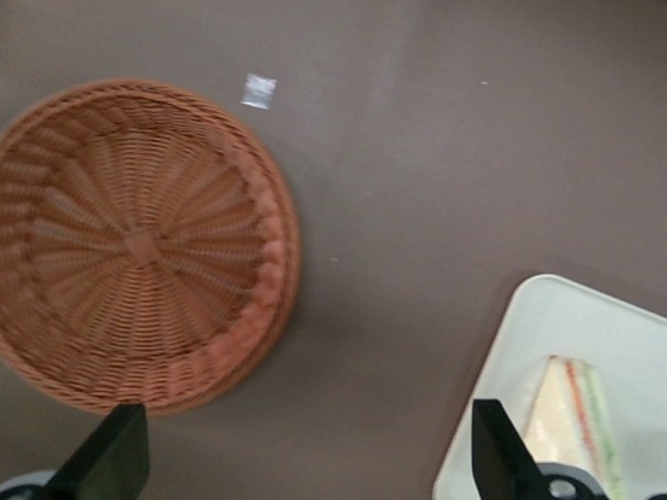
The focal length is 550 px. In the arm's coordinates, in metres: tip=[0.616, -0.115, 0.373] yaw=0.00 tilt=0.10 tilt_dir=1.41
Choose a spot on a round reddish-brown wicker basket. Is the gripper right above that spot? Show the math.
Round reddish-brown wicker basket: at (130, 226)
Going straight down, the gripper lands at: (326, 236)
Error right in the picture ≈ -0.186 m
Error up in the picture ≈ 0.013 m
Picture right, in the arm's axes = (cos(yaw), sin(yaw)) = (cos(0.00), sin(0.00)) = (1.000, 0.000)
Picture up, in the arm's axes = (-sin(yaw), cos(yaw)) = (0.000, 1.000)
Move = error right × picture right + error up × picture up = -0.186 × (1.000, 0.000) + 0.013 × (0.000, 1.000) = (-0.186, 0.013) m
Goal = tip + move = (0.616, -0.115) + (-0.186, 0.013) = (0.430, -0.102) m
Distance to move = √((-0.186)² + 0.013²) = 0.186 m
Lined up (within 0.02 m)? 0.186 ≥ 0.02, so no
